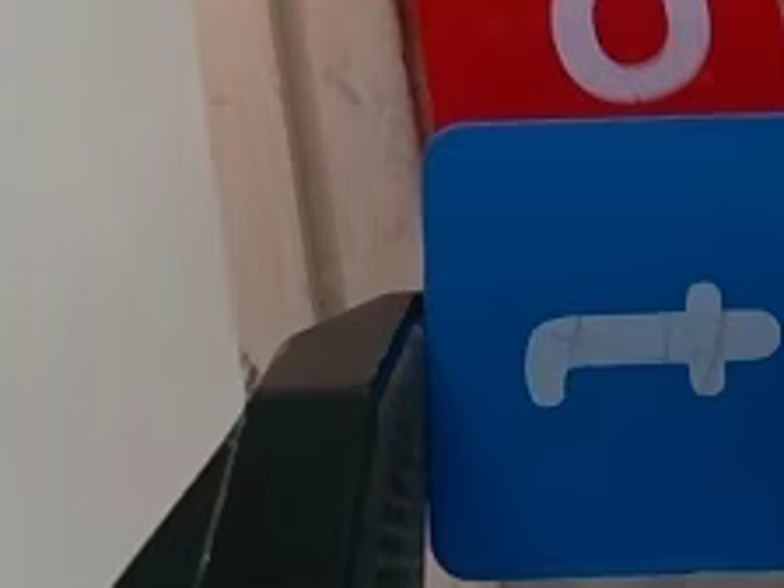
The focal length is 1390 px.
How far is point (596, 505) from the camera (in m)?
0.093
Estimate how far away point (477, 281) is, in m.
0.096
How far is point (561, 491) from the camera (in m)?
0.093
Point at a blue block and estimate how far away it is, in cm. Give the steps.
Position in the image: (652, 376)
Endpoints: (645, 119), (661, 570)
Size in the image = √((661 - 645)² + (570 - 119)²) = 451 px
Real size ≈ 3.1 cm
Depth = focal length · real size / size in the image = 1390 · 3.1 / 451 = 9.6 cm
